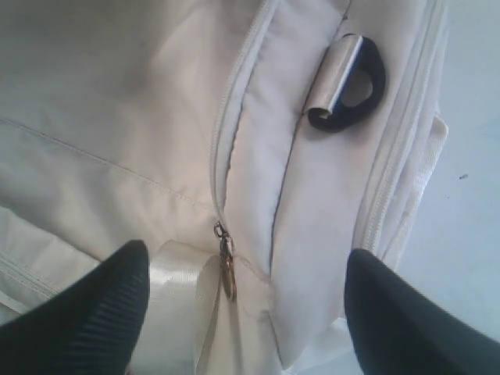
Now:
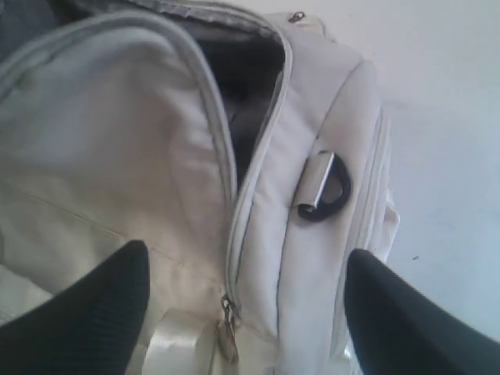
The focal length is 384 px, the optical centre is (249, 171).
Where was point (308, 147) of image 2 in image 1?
[331, 31]
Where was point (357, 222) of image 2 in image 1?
[389, 131]
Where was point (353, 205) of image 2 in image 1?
[386, 108]
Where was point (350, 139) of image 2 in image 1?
[389, 14]
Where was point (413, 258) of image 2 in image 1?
[460, 177]
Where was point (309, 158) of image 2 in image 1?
[331, 46]
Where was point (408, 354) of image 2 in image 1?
on the gripper
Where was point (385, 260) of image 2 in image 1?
[424, 181]
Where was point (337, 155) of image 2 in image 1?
[369, 39]
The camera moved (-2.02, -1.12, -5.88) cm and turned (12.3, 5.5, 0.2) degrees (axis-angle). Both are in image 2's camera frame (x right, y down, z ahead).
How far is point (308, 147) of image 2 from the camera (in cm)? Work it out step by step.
Match in image 1: (331, 31)
Lens distortion: small
With the camera's turn undone = (331, 31) rotated by (-12.3, -5.5, -0.2) degrees = (289, 120)
Shift in y = 120 - 147 = -27 px
Pixels from centre = 120 - 171 = -51 px
Depth = (focal length · move down - pixels from centre · move ahead) / shift = (384 · (-1.12) - (-51) · (-5.88)) / (-27) = (-430.08 - 299.88) / (-27) = -729.96 / (-27) = 27.0 cm
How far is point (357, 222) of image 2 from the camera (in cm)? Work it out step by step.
Match in image 1: (389, 131)
Lens distortion: small
With the camera's turn undone = (389, 131) rotated by (-12.3, -5.5, -0.2) degrees = (349, 213)
Shift in y = 213 - 222 = -9 px, too small to triangulate
Depth by eye ≈ 23.2 cm
